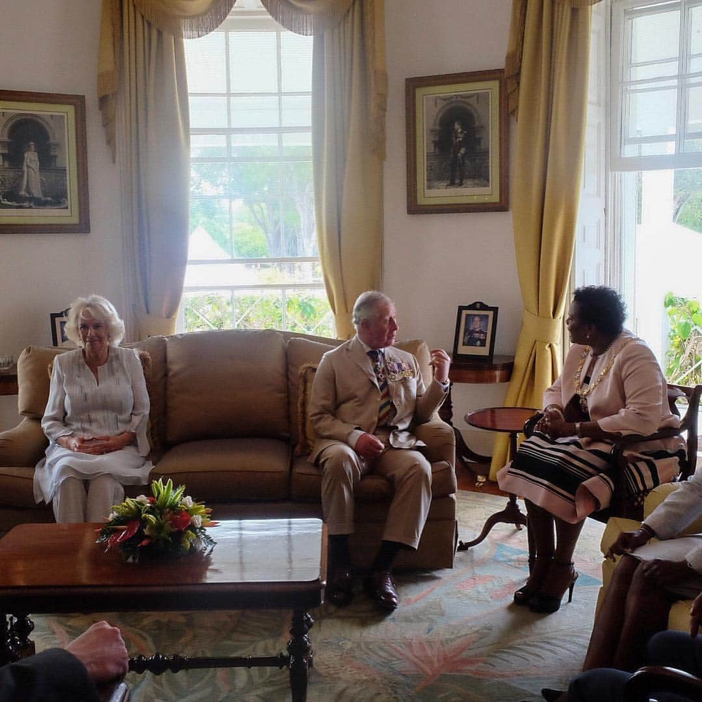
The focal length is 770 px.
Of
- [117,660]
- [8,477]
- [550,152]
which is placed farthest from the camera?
[550,152]

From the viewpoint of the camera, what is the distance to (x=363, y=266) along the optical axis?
487 centimetres

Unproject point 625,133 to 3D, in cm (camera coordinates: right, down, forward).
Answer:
(168, -133, 472)

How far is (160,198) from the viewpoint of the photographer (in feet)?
15.9

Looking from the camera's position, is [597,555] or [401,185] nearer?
[597,555]

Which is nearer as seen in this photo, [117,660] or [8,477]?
[117,660]

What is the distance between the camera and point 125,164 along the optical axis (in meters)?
4.88

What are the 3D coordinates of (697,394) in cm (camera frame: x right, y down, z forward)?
(138, 17, 307)

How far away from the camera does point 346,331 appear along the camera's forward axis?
491cm

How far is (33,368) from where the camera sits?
359 cm

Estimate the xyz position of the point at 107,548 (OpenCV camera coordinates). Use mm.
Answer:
(-718, 584, 2281)

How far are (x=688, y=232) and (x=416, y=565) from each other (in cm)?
292

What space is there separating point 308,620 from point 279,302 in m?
3.07

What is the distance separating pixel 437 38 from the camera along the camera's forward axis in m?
4.80

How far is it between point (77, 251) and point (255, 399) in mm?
2091

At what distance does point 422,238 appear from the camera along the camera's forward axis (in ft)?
16.3

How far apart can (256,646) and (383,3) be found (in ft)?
12.5

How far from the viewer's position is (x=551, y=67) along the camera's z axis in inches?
177

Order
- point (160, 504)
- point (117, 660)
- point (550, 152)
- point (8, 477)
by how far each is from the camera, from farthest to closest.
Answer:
point (550, 152) > point (8, 477) > point (160, 504) > point (117, 660)

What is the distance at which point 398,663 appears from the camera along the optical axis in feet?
8.16

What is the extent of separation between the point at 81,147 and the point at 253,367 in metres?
2.21

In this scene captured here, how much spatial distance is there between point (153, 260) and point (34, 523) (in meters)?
2.38
